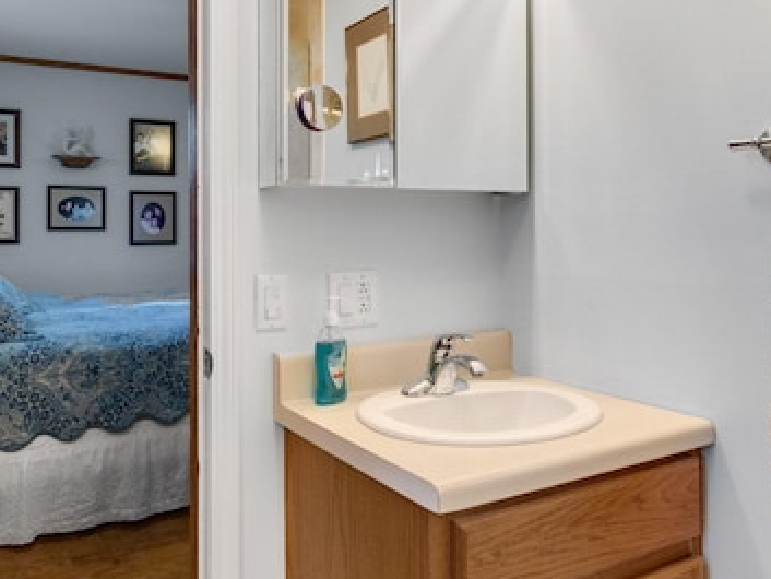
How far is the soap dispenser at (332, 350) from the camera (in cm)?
140.9
